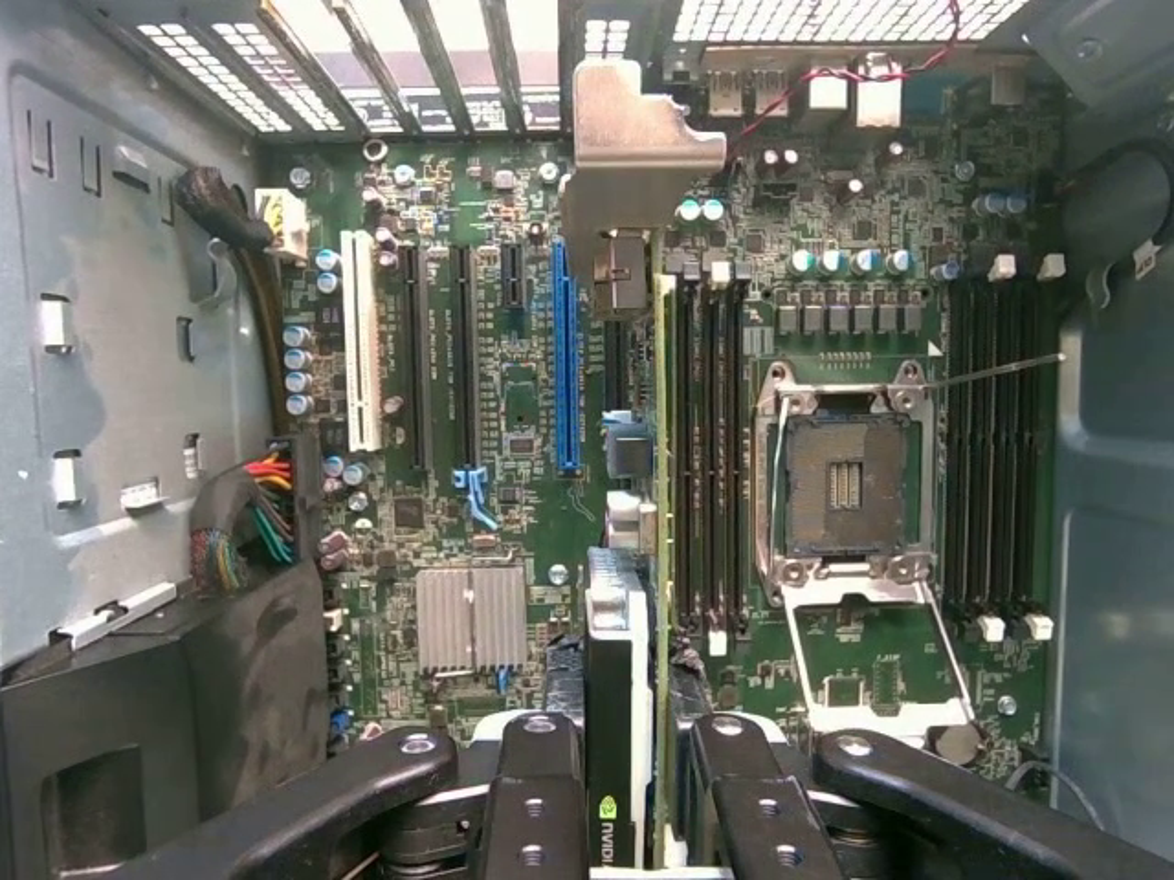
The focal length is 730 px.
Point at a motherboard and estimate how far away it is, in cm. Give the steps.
Location: (837, 264)
Endpoints: (300, 418), (1048, 432)
Span in pixels = √((1048 − 300)² + (432 − 418)²) = 748 px
True span ≈ 31.3 cm
Depth = focal length × true span / span in pixels = 730 × 31.3 / 748 = 30.5 cm
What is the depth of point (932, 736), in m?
0.31
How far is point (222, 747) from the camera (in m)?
0.20
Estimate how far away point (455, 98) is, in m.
0.25
